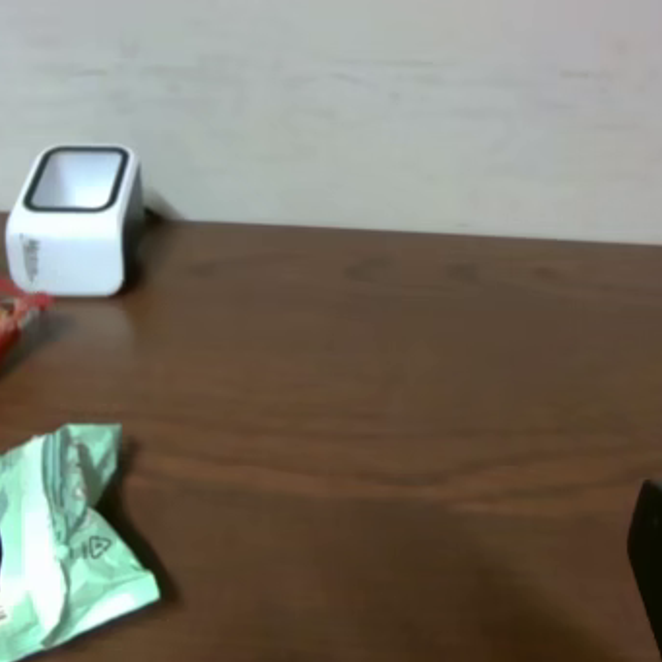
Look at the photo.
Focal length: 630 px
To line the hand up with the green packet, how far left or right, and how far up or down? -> 8.8 centimetres to the left; 11.8 centimetres down
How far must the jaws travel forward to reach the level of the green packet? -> 10.2 centimetres
